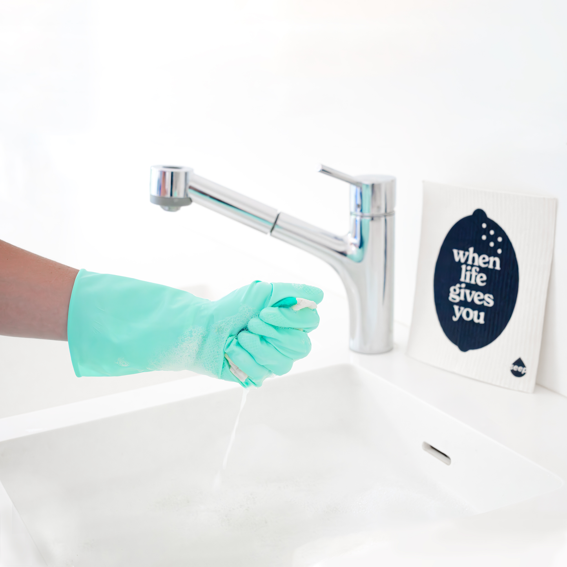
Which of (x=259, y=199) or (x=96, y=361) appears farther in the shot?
(x=259, y=199)

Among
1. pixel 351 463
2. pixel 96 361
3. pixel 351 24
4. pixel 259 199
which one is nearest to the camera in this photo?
pixel 96 361

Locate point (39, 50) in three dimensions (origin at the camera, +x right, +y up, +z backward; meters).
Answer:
(-0.93, 0.89, -2.26)

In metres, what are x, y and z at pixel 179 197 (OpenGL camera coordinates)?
(-0.13, 0.11, -0.73)

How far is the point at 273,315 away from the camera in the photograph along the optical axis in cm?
56

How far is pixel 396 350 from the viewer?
0.86 metres

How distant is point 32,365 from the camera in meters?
0.97

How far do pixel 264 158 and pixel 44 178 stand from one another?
1482 millimetres

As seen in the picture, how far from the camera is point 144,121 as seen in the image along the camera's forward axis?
5.66 ft

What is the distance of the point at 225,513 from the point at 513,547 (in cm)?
32

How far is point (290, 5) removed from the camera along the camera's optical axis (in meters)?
1.04

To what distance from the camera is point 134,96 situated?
68.7 inches

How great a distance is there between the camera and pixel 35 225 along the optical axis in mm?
2312

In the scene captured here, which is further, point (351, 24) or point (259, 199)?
point (259, 199)

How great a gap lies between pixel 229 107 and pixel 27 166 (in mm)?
1569

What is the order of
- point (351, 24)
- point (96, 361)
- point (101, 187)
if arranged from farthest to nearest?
1. point (101, 187)
2. point (351, 24)
3. point (96, 361)

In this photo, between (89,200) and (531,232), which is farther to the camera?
(89,200)

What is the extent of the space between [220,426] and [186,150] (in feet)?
3.12

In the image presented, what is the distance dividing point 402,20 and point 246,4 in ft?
1.47

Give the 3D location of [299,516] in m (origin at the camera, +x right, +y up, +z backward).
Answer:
(0.02, -0.26, -0.66)

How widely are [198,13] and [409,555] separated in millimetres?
1258

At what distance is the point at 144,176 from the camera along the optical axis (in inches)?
70.8

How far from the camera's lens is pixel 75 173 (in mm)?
2178
